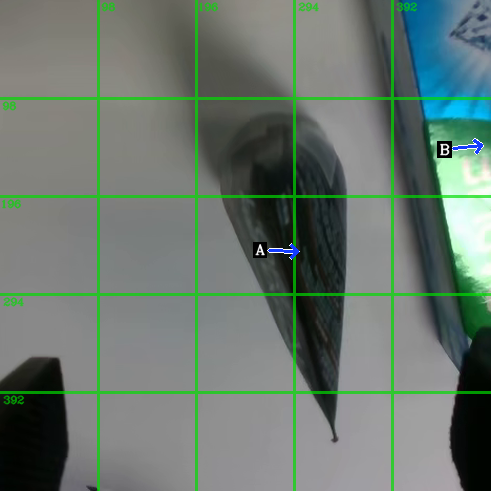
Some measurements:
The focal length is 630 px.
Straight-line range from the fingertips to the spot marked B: 14.3 centimeters.
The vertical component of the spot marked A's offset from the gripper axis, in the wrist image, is 1.1 centimeters up.
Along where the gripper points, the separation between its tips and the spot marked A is 4.9 centimeters.
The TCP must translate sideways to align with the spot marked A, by 0.8 centimeters to the right.
